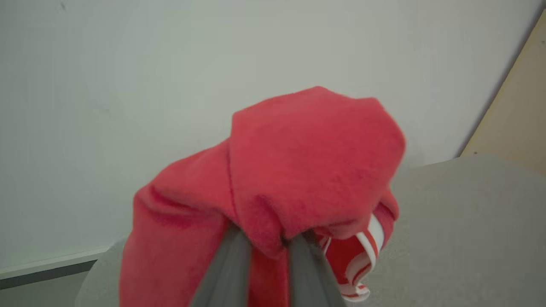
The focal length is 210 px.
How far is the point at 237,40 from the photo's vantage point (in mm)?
373

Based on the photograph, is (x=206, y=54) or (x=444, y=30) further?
(x=444, y=30)

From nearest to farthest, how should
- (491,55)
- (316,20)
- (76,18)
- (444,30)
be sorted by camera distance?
(76,18) < (316,20) < (444,30) < (491,55)

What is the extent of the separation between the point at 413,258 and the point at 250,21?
0.435 meters

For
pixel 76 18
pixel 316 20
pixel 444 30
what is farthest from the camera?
pixel 444 30

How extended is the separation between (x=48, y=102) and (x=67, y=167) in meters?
0.128

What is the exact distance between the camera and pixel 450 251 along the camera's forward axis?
24.1cm

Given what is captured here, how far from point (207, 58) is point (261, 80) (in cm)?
11.1

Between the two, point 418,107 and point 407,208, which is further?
point 418,107

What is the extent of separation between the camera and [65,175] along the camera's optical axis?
39.6 centimetres

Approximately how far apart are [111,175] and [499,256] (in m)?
0.652

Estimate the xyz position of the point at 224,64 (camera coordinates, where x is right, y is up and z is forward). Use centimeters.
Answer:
(-8.9, 19.9, 38.8)

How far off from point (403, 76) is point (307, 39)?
12.11 inches

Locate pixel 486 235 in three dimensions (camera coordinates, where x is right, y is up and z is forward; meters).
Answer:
(0.292, -0.090, 0.265)

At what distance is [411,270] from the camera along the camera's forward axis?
216mm

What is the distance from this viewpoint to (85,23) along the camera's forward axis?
0.956 feet

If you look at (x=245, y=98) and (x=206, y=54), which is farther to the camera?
(x=245, y=98)

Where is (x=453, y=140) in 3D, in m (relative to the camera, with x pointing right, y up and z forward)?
(0.721, 0.116, 0.795)

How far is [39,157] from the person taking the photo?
363 millimetres

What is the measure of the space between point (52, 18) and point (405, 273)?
565mm

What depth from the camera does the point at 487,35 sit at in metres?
0.556

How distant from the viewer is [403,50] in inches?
19.55

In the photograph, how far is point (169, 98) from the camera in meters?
0.387
